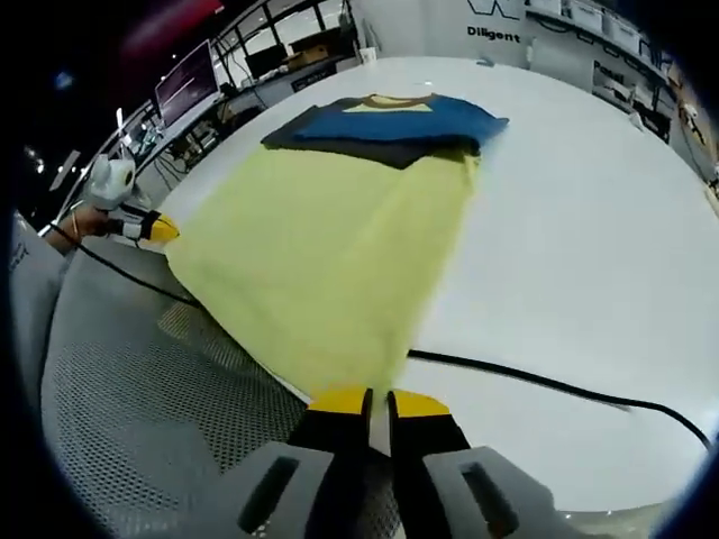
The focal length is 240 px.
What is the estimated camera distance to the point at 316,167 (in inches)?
9.93

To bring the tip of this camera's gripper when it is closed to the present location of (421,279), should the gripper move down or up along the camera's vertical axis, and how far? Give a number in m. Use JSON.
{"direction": "up", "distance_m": 0.056}

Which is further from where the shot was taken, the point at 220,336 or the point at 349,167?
the point at 349,167

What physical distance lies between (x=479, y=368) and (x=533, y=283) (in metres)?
0.07

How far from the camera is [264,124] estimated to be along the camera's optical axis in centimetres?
45.2

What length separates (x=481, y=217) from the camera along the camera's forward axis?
0.17 m

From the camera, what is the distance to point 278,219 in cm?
21.8

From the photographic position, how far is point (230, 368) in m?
0.15

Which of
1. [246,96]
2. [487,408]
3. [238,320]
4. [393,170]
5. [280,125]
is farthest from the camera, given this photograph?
[246,96]

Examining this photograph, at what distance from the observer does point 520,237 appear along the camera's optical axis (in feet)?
0.51

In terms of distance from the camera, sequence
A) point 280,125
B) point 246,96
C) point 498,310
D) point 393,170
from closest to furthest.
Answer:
point 498,310 < point 393,170 < point 280,125 < point 246,96

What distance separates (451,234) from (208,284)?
9.06 inches

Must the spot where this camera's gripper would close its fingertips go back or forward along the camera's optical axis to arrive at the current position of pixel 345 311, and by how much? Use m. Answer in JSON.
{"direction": "forward", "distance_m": 0.027}

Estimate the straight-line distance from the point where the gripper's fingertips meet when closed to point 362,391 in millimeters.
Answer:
32

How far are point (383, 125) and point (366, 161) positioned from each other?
3.53 inches

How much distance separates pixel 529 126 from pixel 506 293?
303mm

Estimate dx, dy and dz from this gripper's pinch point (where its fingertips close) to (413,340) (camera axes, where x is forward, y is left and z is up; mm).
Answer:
(9, -13, 20)

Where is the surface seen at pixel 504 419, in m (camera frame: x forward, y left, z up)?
(0.101, -0.074, -0.078)

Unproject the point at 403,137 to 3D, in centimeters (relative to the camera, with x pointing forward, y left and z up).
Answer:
(24.0, -3.6, 16.8)

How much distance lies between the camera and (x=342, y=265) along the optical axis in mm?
173

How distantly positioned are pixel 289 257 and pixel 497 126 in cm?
31.0

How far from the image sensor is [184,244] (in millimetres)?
255

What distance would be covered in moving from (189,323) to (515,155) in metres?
0.39

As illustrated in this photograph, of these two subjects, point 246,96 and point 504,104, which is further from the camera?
point 246,96

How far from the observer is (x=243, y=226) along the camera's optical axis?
0.23m

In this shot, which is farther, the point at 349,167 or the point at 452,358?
the point at 349,167

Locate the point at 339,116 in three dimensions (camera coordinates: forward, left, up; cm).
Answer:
(32.3, 5.5, 27.4)
